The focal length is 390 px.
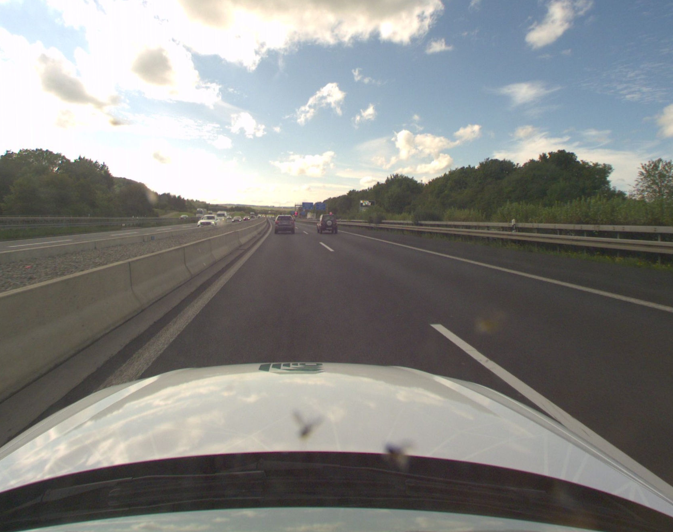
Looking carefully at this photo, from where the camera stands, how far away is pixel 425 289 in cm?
828

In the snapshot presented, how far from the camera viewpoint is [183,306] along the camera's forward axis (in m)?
6.67

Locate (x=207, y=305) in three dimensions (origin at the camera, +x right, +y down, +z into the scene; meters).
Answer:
(-2.32, 0.68, 6.78)

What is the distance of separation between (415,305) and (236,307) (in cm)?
304

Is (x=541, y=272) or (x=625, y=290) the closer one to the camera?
(x=625, y=290)

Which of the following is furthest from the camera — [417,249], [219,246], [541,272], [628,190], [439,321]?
[628,190]

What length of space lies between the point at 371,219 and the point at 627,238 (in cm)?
3284

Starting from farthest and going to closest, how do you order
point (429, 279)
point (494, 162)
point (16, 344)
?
point (494, 162) → point (429, 279) → point (16, 344)

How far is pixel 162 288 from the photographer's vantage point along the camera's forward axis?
24.8ft

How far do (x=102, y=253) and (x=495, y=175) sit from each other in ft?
250

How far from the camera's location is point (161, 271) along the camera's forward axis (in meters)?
7.82

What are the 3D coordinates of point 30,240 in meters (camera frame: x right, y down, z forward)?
(-21.30, -1.63, 24.47)

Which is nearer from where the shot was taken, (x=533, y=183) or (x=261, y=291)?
(x=261, y=291)

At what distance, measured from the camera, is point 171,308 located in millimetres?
6693

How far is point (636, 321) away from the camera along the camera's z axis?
610cm

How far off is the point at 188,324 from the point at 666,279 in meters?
10.1

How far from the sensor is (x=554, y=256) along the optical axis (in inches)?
582

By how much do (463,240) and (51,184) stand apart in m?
70.7

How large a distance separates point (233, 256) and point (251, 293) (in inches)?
306

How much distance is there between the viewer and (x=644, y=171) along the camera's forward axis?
62866mm

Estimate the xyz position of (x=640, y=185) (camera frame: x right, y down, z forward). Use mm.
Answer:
(43572, -12012, 62239)

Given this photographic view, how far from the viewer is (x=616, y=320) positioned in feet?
20.4

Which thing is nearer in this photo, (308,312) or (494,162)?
(308,312)
